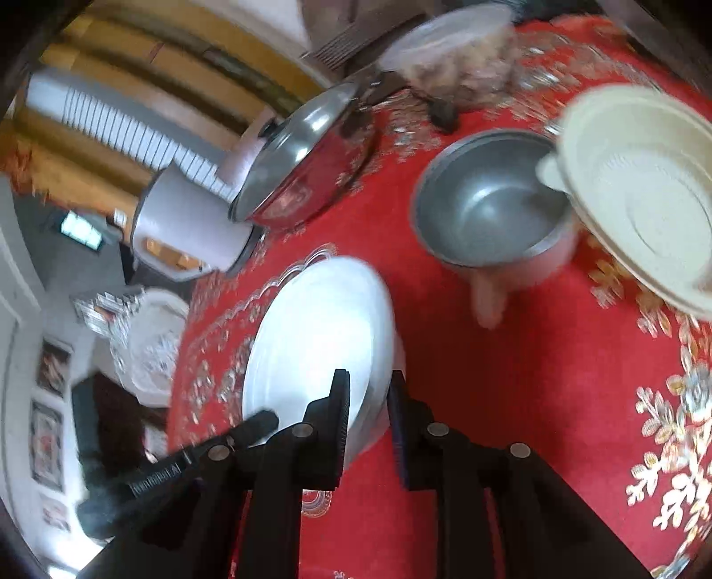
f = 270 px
[request] For this image, is the camera closer to the point at <344, 403> or not, when compared with the point at <398, 127>?
A) No B) Yes
[reply] B
[request] please estimate depth for the point at <282, 177>
A) 605 mm B) 404 mm C) 269 mm
[reply] B
[request] Checking: how far is the point at <471, 133> from my camera right now?
A) 101 mm B) 211 mm
[reply] B
[request] How far does the point at <205, 303> lie from the point of view of this shot?
A) 354 mm B) 619 mm C) 1083 mm D) 1895 mm
[reply] B
[request] For the point at <230, 347> and the point at <180, 394>, which is farther from the camera?
A) the point at <230, 347> B) the point at <180, 394>
[reply] B
[request] Tell me the distance between the point at <471, 133> and the point at <398, 127>.
A) 256 mm B) 127 mm
[reply] B
